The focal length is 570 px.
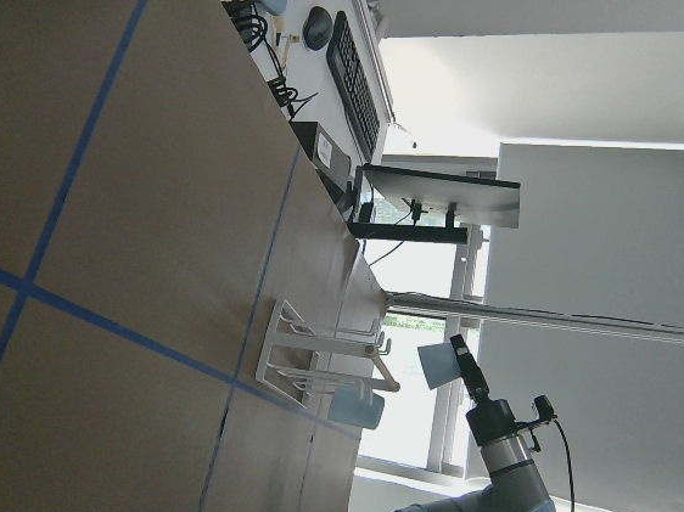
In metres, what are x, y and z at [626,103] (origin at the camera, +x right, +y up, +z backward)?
(1.260, 0.675, -2.522)

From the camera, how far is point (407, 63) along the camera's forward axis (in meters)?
2.558

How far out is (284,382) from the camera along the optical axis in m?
0.962

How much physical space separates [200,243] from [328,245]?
1.487 feet

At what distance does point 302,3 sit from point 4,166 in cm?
85.8

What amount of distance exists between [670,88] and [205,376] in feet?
7.922

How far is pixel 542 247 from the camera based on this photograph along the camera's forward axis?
2.751 meters

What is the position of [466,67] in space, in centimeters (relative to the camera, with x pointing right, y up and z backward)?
(54.8, 83.0, -249.7)

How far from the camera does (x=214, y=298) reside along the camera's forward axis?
71.8cm

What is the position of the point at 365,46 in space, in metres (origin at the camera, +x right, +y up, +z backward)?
(0.064, 0.569, -1.539)

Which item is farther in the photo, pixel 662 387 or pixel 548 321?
pixel 662 387

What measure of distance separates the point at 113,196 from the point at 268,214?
33.5 centimetres

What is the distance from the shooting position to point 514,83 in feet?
8.312

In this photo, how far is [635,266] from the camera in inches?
102.70

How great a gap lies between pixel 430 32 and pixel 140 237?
2095 millimetres

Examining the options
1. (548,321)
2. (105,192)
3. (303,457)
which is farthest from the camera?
(548,321)

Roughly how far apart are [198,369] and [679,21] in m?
2.227

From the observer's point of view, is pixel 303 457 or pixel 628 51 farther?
pixel 628 51

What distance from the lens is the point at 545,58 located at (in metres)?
2.351

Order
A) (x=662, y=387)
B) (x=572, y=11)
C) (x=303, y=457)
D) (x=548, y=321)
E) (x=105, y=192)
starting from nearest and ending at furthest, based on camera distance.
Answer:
(x=105, y=192), (x=303, y=457), (x=548, y=321), (x=572, y=11), (x=662, y=387)

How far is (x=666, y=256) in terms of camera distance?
2.584 metres

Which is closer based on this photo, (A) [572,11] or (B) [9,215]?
(B) [9,215]

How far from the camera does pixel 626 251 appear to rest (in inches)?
103.76
